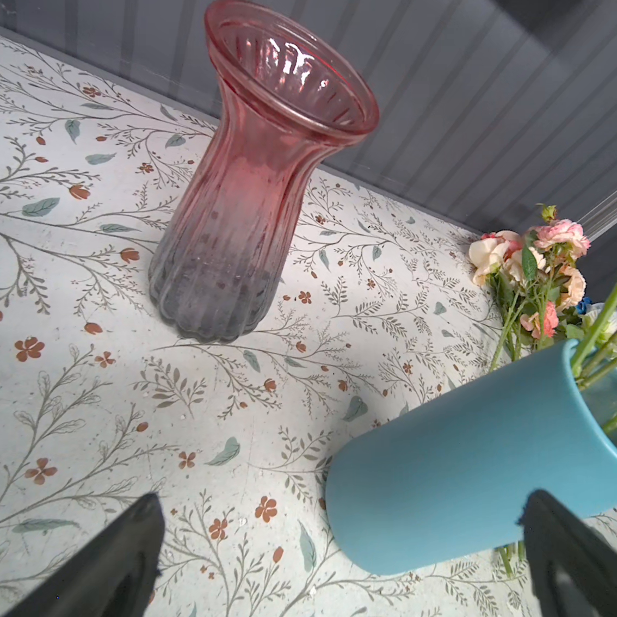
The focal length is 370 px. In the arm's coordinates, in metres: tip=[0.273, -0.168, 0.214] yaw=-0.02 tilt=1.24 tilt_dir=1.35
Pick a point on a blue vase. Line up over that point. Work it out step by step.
Blue vase: pixel (431, 483)
Spot straight below the gripper: (183, 586)
Offset right in the image ≈ 0.101 m
Offset up in the image ≈ 0.039 m
Image right, in the arm's axes = (cos(yaw), sin(yaw)) = (cos(-0.02), sin(-0.02)) = (1.000, -0.020)
Image up, in the arm's axes = (-sin(yaw), cos(yaw)) = (0.020, 1.000)
Move = offset right × image right + offset up × image up = 0.101 × (1.000, -0.020) + 0.039 × (0.020, 1.000) = (0.102, 0.037) m
New position = tip + move = (0.273, -0.168) + (0.102, 0.037) = (0.375, -0.131) m
Length of the move = √(0.102² + 0.037²) = 0.109 m
Lined up already (within 0.02 m)? 0.109 ≥ 0.02, so no
